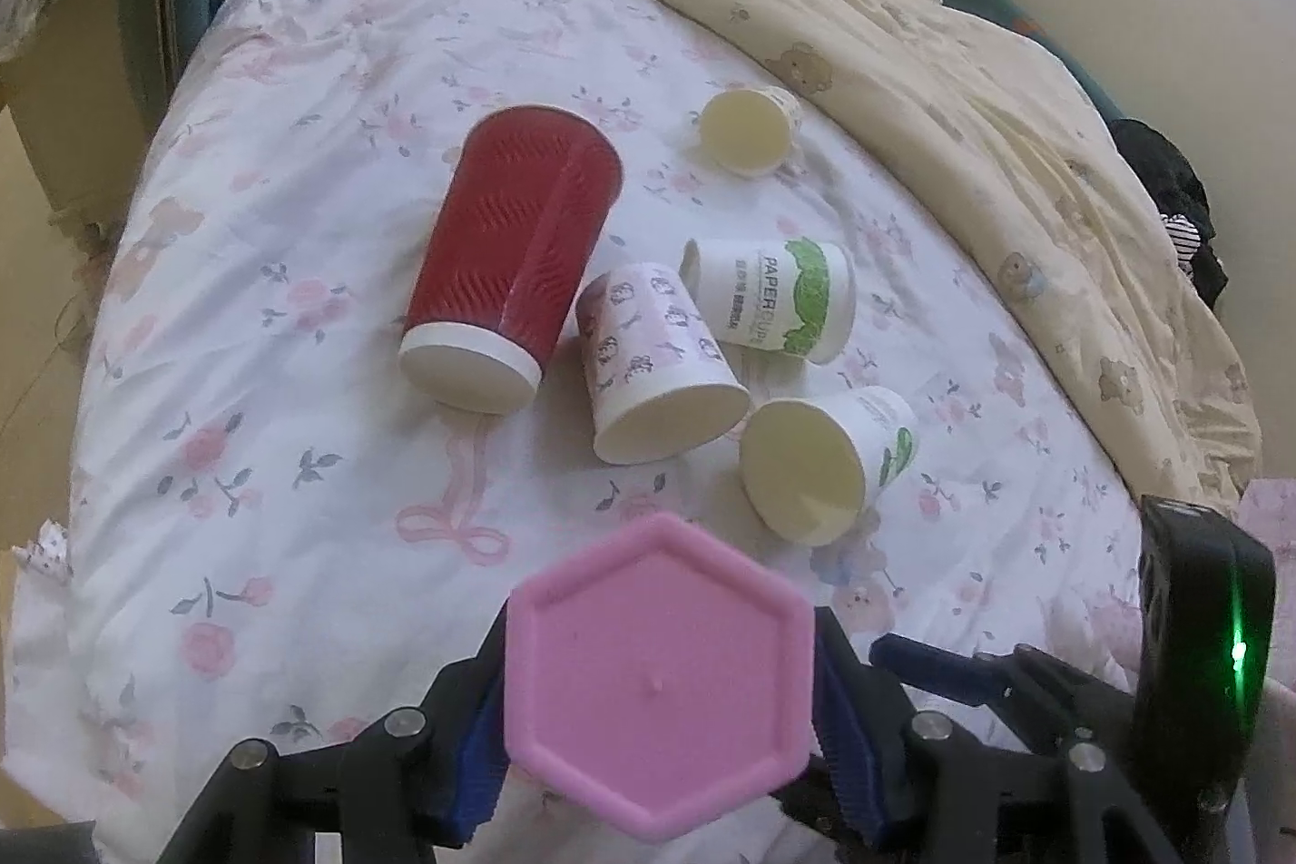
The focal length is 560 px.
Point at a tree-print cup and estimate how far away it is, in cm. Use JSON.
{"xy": [822, 465], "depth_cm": 24.0}
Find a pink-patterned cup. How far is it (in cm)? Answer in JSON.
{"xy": [655, 364], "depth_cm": 21.1}
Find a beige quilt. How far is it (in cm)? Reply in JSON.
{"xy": [982, 118], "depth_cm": 52.3}
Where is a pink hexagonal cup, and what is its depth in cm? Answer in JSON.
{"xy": [658, 678], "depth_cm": 8.3}
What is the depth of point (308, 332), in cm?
21.1
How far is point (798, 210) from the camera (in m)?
0.392
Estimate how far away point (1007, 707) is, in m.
0.161
